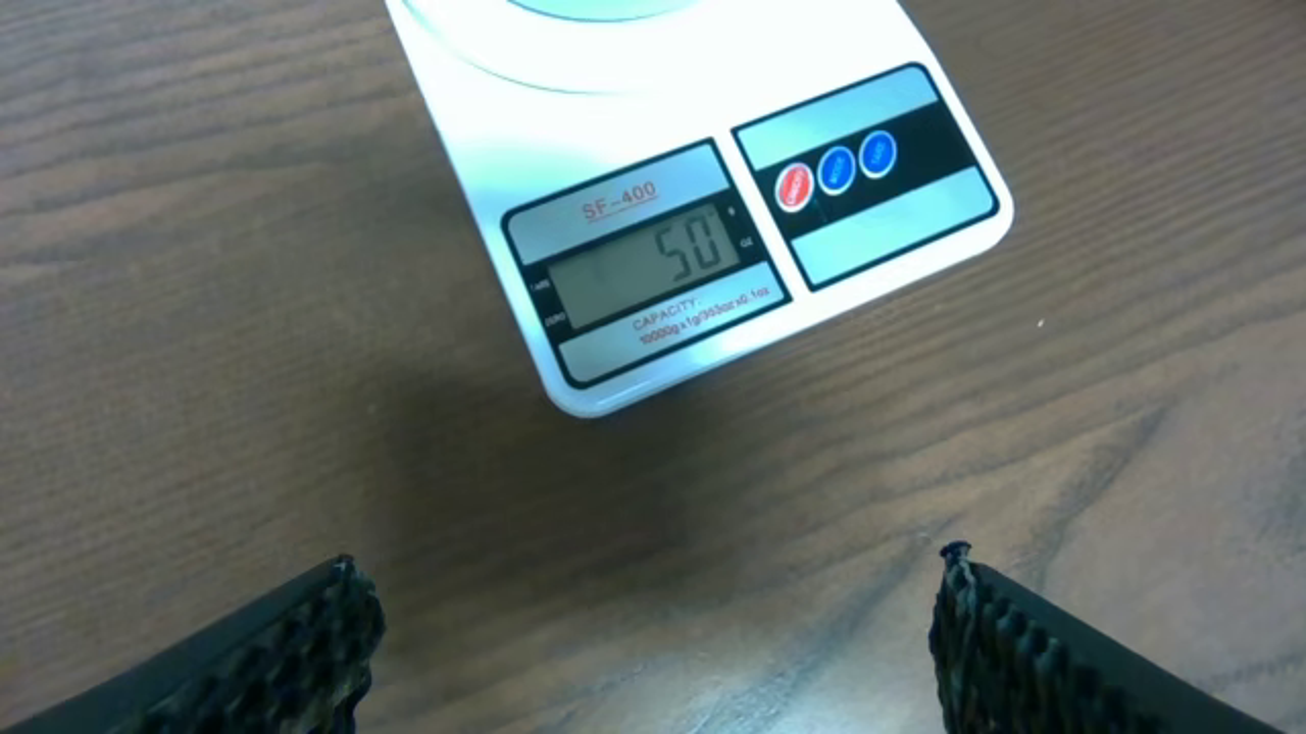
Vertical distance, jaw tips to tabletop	8.8cm
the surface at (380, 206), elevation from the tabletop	0.0cm
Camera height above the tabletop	18.9cm
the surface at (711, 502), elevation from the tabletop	0.0cm
